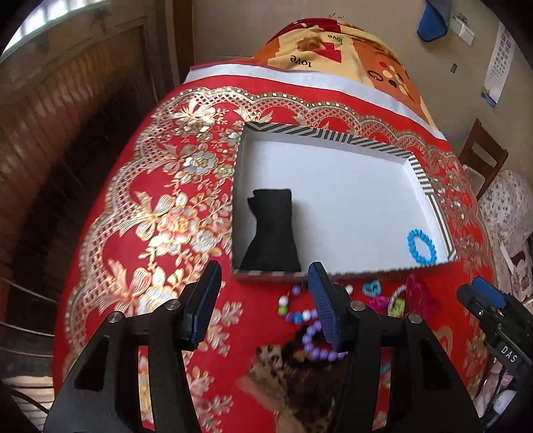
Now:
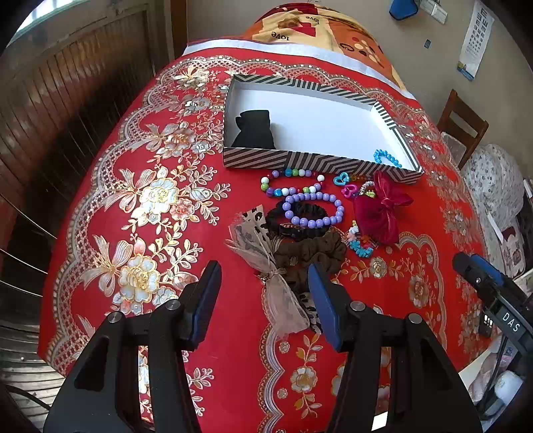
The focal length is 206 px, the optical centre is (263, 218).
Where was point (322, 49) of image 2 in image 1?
[350, 80]
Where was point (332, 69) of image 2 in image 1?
[363, 109]
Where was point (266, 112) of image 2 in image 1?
[288, 192]
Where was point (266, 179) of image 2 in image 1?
[284, 300]
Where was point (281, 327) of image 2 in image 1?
out of view
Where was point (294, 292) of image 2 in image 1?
[305, 423]
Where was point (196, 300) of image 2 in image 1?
on the gripper
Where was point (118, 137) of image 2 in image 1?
[105, 205]
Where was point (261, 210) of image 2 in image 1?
[277, 351]
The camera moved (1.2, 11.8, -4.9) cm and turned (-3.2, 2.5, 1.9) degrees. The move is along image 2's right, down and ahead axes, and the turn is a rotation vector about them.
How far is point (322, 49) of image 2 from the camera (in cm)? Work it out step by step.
Match in image 1: (350, 80)
Lens distortion: too large to triangulate
Depth by eye ~ 39.8 cm
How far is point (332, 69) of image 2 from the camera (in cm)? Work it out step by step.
Match in image 1: (363, 109)
Lens distortion: too large to triangulate
Depth by eye ~ 40.3 cm
